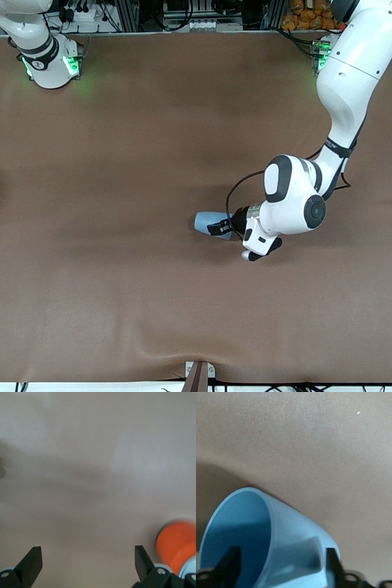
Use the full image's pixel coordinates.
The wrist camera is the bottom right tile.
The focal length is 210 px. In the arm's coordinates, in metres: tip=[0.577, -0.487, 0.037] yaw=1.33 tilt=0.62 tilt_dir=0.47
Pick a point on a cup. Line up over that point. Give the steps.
Cup: at (278, 554)
Going straight down, the gripper lands at: (282, 564)
Error right in the image ~ -0.011 m
Error up in the image ~ 0.044 m
Image right, in the arm's axes = (cos(yaw), sin(yaw)) = (cos(1.33), sin(1.33)) = (0.238, 0.971)
Image up, in the arm's axes = (-sin(yaw), cos(yaw)) = (-0.971, 0.238)
Move = error right * image right + error up * image up = -0.011 * (0.238, 0.971) + 0.044 * (-0.971, 0.238) = (-0.045, 0.000) m
Target = tip + move = (0.577, -0.487) + (-0.045, 0.000) = (0.532, -0.487) m
Length of the move = sqrt((-0.045)**2 + 0.000**2) = 0.045 m
Already lined up (within 0.02 m)? 0.045 >= 0.02, so no
